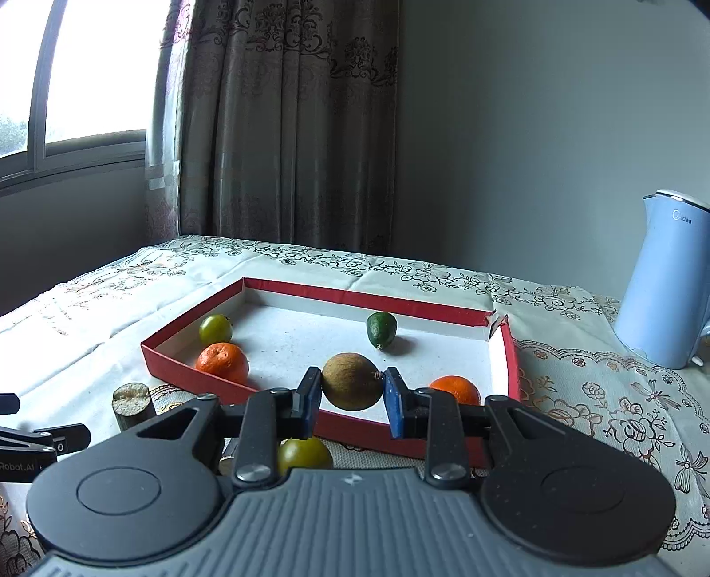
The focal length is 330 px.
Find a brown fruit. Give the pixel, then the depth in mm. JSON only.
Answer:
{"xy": [352, 380], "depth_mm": 127}

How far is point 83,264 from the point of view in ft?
2.307

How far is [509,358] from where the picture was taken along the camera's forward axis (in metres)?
0.275

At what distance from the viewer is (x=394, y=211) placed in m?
1.311

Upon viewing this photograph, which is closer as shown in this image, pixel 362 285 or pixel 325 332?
pixel 325 332

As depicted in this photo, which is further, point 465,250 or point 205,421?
point 465,250

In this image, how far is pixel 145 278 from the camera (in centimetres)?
47.5

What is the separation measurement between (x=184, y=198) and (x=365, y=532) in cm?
84.6

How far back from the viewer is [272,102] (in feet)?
2.612

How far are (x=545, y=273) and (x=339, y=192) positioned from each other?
30.32 inches

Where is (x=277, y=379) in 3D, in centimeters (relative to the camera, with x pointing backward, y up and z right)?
(-27.9, -7.3, -6.5)

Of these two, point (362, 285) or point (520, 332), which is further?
point (362, 285)

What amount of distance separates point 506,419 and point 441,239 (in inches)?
46.70

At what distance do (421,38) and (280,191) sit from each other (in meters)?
0.859

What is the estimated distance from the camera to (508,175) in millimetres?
956

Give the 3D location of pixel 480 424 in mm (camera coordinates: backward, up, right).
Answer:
(-85, -37, 37)

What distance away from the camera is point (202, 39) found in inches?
22.99

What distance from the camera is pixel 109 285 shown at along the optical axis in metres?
0.439
